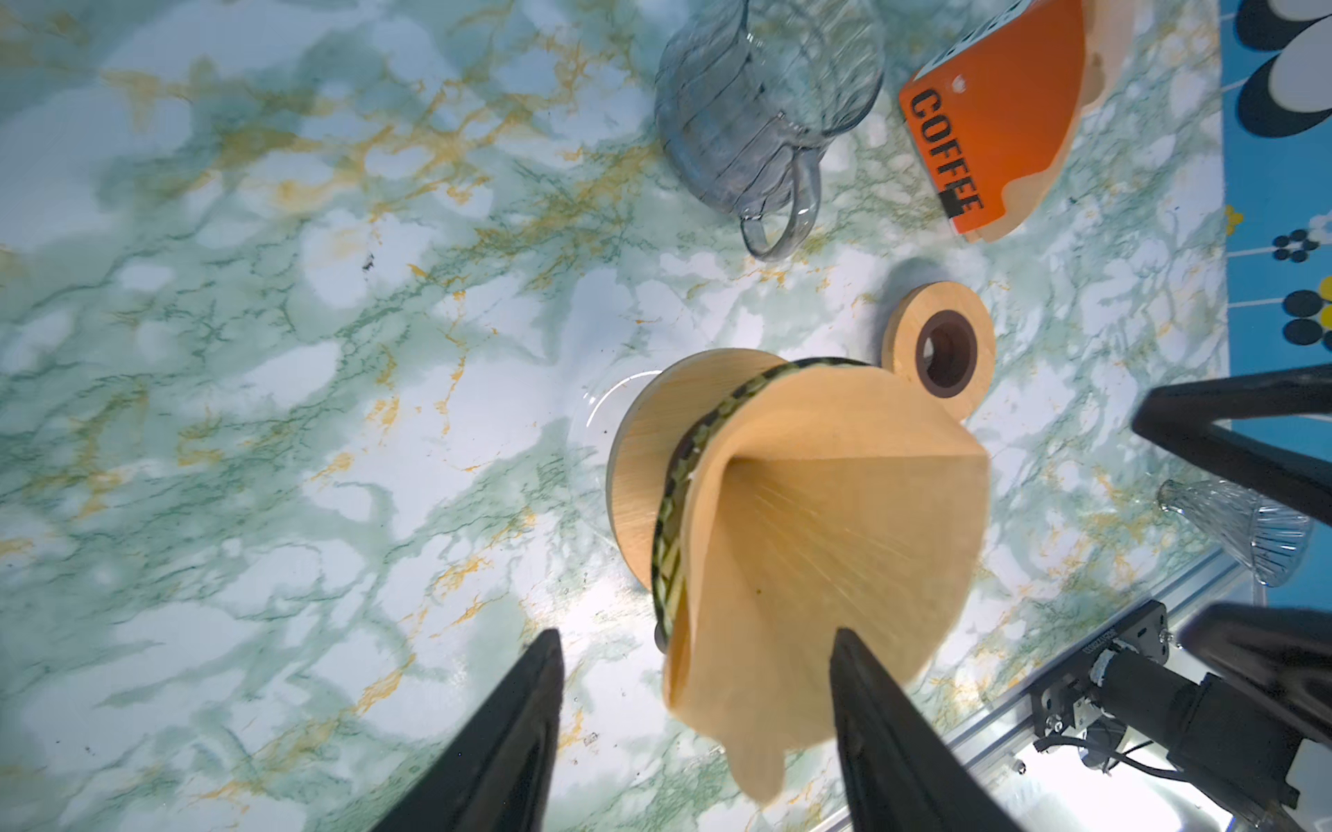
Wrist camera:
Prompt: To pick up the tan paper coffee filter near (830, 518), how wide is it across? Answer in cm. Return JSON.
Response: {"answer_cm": 9.6}

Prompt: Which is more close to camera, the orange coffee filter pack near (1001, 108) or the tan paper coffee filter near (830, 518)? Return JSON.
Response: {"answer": "tan paper coffee filter"}

